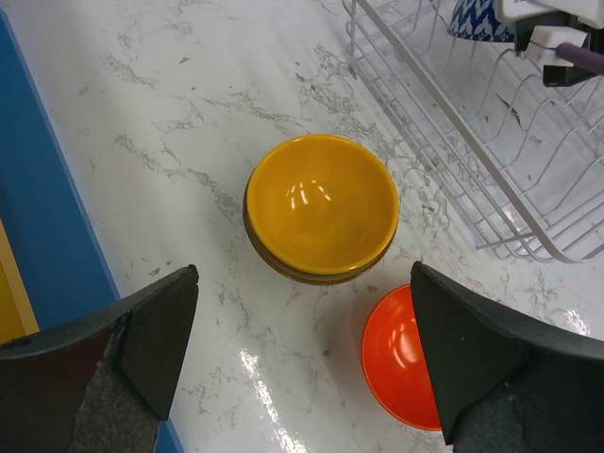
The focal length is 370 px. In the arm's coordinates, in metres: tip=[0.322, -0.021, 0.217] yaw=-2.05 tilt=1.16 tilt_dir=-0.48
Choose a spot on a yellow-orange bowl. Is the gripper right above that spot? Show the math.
Yellow-orange bowl: pixel (321, 203)
Going straight down, the gripper lands at: (303, 308)
Offset right in the image ≈ 0.015 m
Offset up in the image ≈ 0.080 m
Image right, in the arm's axes = (cos(yaw), sin(yaw)) = (cos(-2.05), sin(-2.05)) = (-0.461, -0.887)
Image up, in the arm's axes = (-sin(yaw), cos(yaw)) = (0.887, -0.461)
Move = offset right × image right + offset up × image up = 0.015 × (-0.461, -0.887) + 0.080 × (0.887, -0.461) = (0.064, -0.050) m
New position = tip + move = (0.322, -0.021) + (0.064, -0.050) = (0.386, -0.071) m
Distance to move = √(0.064² + (-0.050)²) = 0.081 m
Lined up (within 0.02 m)? 0.081 ≥ 0.02, so no
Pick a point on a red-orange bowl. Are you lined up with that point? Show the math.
Red-orange bowl: pixel (401, 360)
Going straight down, the gripper lands at: (303, 308)
Offset right in the image ≈ 0.084 m
Offset up in the image ≈ -0.047 m
Image right, in the arm's axes = (cos(yaw), sin(yaw)) = (cos(-2.05), sin(-2.05)) = (-0.461, -0.887)
Image up, in the arm's axes = (-sin(yaw), cos(yaw)) = (0.887, -0.461)
Move = offset right × image right + offset up × image up = 0.084 × (-0.461, -0.887) + (-0.047) × (0.887, -0.461) = (-0.080, -0.053) m
New position = tip + move = (0.322, -0.021) + (-0.080, -0.053) = (0.242, -0.074) m
Distance to move = √((-0.080)² + (-0.053)²) = 0.096 m
Lined up (within 0.02 m)? 0.096 ≥ 0.02, so no
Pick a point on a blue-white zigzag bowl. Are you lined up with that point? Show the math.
Blue-white zigzag bowl: pixel (481, 17)
Going straight down, the gripper lands at: (303, 308)
Offset right in the image ≈ 0.151 m
Offset up in the image ≈ 0.234 m
Image right, in the arm's axes = (cos(yaw), sin(yaw)) = (cos(-2.05), sin(-2.05)) = (-0.461, -0.887)
Image up, in the arm's axes = (-sin(yaw), cos(yaw)) = (0.887, -0.461)
Move = offset right × image right + offset up × image up = 0.151 × (-0.461, -0.887) + 0.234 × (0.887, -0.461) = (0.138, -0.242) m
New position = tip + move = (0.322, -0.021) + (0.138, -0.242) = (0.460, -0.263) m
Distance to move = √(0.138² + (-0.242)²) = 0.279 m
Lined up (within 0.02 m)? 0.279 ≥ 0.02, so no
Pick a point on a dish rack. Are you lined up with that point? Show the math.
Dish rack: pixel (444, 142)
Going straight down, the gripper lands at: (303, 308)
Offset right in the image ≈ 0.152 m
Offset up in the image ≈ 0.175 m
Image right, in the arm's axes = (cos(yaw), sin(yaw)) = (cos(-2.05), sin(-2.05)) = (-0.461, -0.887)
Image up, in the arm's axes = (-sin(yaw), cos(yaw)) = (0.887, -0.461)
Move = offset right × image right + offset up × image up = 0.152 × (-0.461, -0.887) + 0.175 × (0.887, -0.461) = (0.085, -0.215) m
New position = tip + move = (0.322, -0.021) + (0.085, -0.215) = (0.407, -0.236) m
Distance to move = √(0.085² + (-0.215)²) = 0.231 m
Lined up (within 0.02 m)? 0.231 ≥ 0.02, so no
